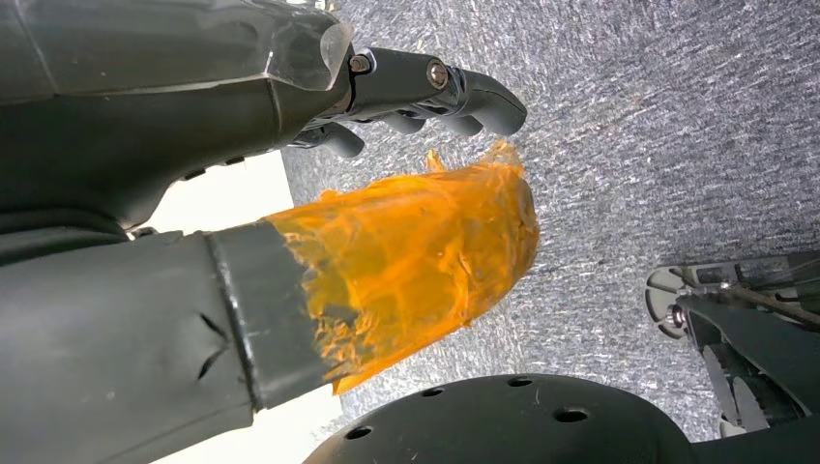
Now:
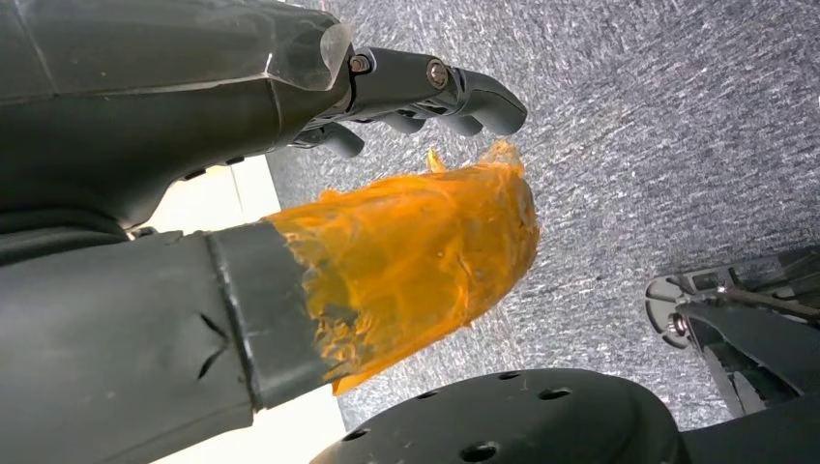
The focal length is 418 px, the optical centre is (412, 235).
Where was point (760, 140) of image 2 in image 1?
[786, 136]
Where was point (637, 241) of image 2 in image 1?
[644, 228]
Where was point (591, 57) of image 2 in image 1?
[619, 32]
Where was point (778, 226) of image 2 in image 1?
[792, 226]
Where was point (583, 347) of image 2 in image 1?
[578, 328]
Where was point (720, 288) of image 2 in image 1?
[724, 284]
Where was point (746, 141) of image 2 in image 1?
[771, 135]
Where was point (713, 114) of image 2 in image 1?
[740, 104]
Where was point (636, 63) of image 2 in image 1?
[667, 42]
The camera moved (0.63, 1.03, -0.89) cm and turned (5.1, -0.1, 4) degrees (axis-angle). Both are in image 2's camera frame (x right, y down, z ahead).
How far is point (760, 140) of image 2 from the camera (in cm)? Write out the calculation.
In image 1: (786, 136)
Lens distortion: small
Corrected for the turn = (786, 136) rotated by (-5.1, 0.1, -4) degrees = (774, 149)
Parallax in x = 774 - 760 = 14 px
Pixels from centre = 774 - 412 = 362 px
Depth = (focal length * move right - pixels from centre * move ahead) / parallax = (418 * 0.63 - 362 * (-0.89)) / 14 = (263.34 - (-322.18)) / 14 = 585.52 / 14 = 41.8 cm
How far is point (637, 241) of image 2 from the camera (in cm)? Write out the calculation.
In image 1: (644, 228)
Lens distortion: small
Corrected for the turn = (644, 228) rotated by (-5.1, 0.1, -4) degrees = (645, 249)
Parallax in x = 645 - 637 = 8 px, too small to triangulate
Depth ≈ 53.5 cm
